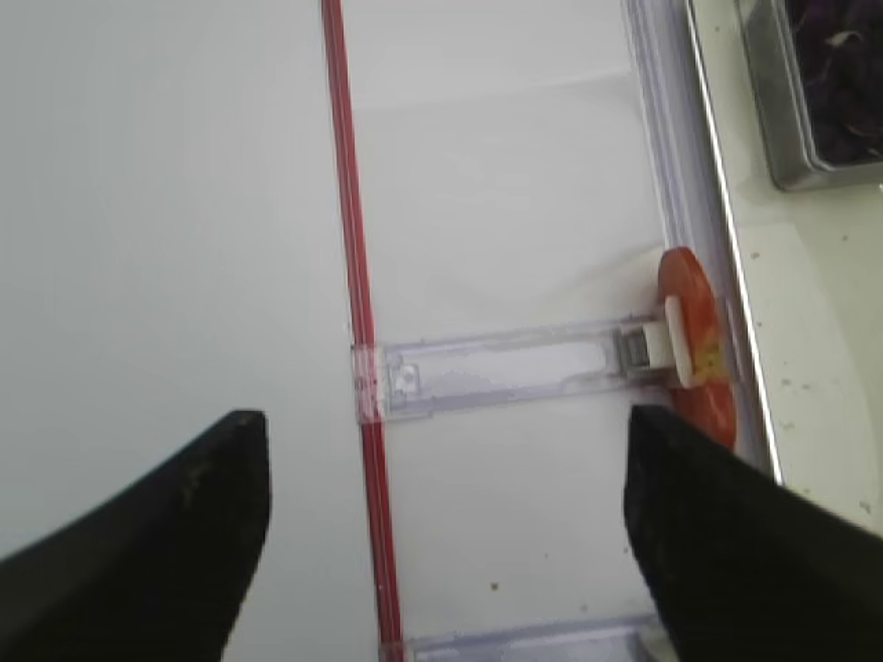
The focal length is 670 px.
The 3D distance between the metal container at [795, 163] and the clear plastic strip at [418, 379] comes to 210 mm.
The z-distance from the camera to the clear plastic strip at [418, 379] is 342 mm.
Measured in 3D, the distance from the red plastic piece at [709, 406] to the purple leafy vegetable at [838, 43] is 195 mm.
